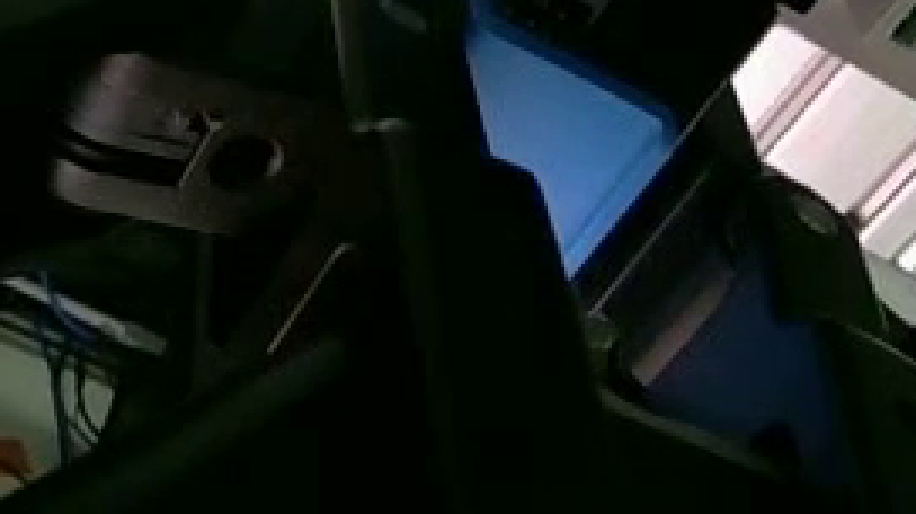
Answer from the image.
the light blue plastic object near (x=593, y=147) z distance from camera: 132 millimeters
